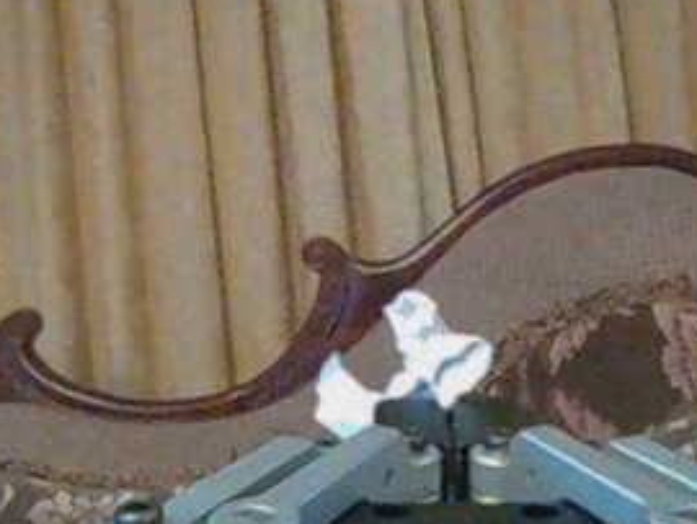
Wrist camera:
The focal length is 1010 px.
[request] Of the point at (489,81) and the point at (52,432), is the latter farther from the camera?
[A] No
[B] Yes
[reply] A
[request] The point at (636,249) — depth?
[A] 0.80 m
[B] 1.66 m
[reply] B
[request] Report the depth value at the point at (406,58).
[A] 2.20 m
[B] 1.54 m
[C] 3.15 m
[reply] A
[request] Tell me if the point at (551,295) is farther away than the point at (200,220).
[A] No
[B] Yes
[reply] A
